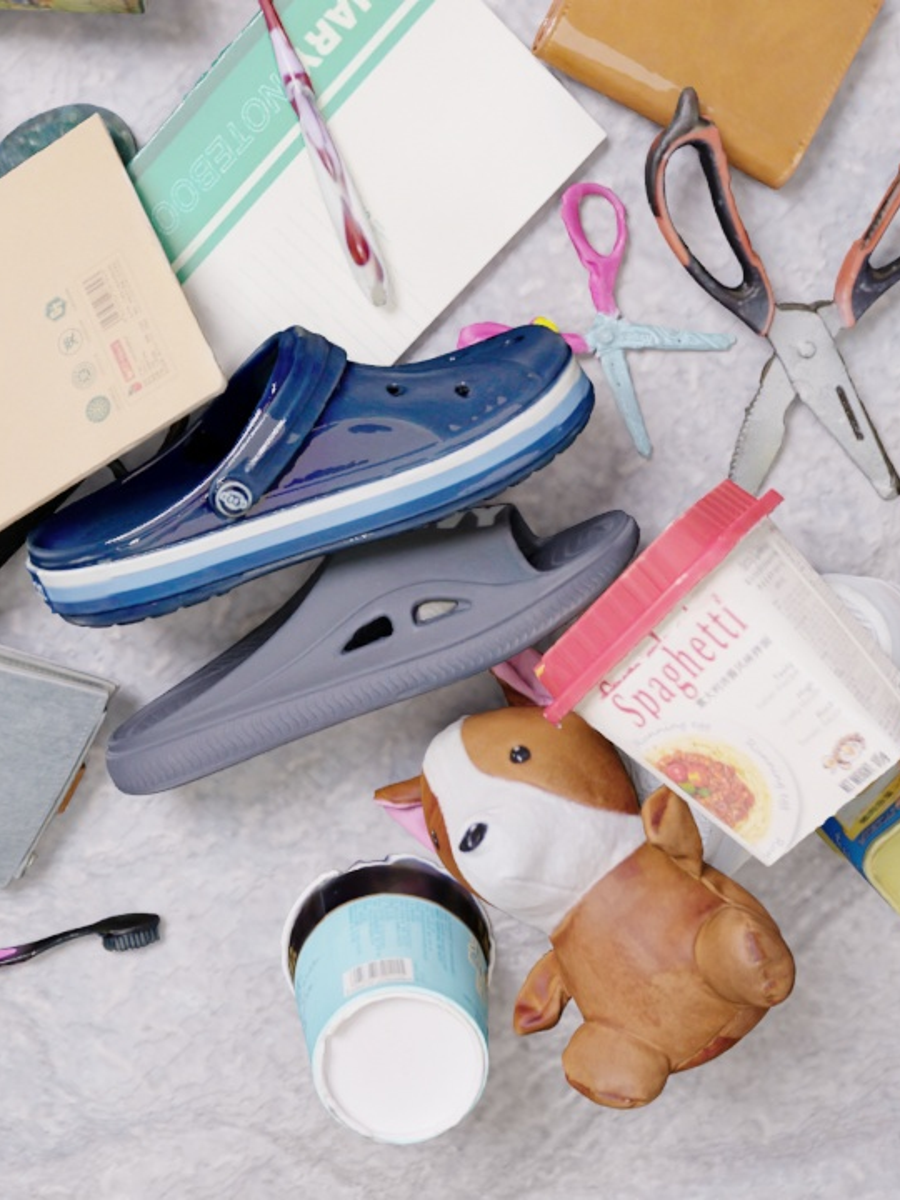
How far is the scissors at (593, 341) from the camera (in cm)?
71.1
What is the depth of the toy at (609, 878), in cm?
68.2
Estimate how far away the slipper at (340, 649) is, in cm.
69.4
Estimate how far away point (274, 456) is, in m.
0.611
